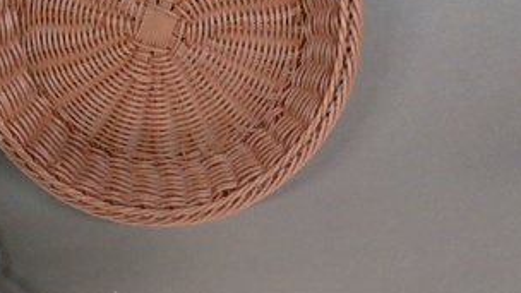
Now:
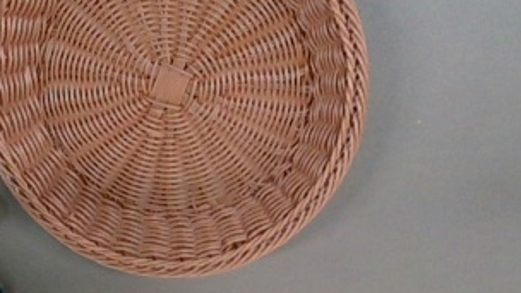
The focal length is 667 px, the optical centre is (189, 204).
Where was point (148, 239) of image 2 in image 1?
[137, 187]
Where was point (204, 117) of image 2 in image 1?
[193, 60]
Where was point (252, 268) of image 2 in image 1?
[244, 216]
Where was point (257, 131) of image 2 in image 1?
[248, 74]
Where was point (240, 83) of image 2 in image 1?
[229, 24]
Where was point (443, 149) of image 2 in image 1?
[439, 92]
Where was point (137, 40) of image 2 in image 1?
out of view
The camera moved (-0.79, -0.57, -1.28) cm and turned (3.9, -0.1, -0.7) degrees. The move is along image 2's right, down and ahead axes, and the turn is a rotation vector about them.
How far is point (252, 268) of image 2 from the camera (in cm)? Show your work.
In image 1: (244, 216)
Lens distortion: small
Corrected for the turn = (244, 216) rotated by (-3.9, 0.1, 0.7) degrees = (245, 262)
Shift in x = 245 - 252 = -7 px, too small to triangulate
Depth: about 58.1 cm
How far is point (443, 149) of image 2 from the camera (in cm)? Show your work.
In image 1: (439, 92)
Lens distortion: small
Corrected for the turn = (439, 92) rotated by (-3.9, 0.1, 0.7) degrees = (439, 141)
Shift in y = 141 - 149 = -8 px, too small to triangulate
Depth: about 54.1 cm
